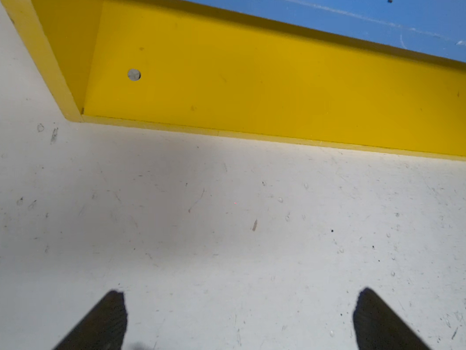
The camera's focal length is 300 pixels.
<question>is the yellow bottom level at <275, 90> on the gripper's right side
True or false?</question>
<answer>true</answer>
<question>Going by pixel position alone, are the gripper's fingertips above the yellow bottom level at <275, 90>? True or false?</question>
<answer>false</answer>
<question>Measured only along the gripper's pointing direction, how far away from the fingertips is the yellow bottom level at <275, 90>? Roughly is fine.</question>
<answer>7 inches</answer>
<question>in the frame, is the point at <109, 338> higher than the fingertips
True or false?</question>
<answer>false</answer>
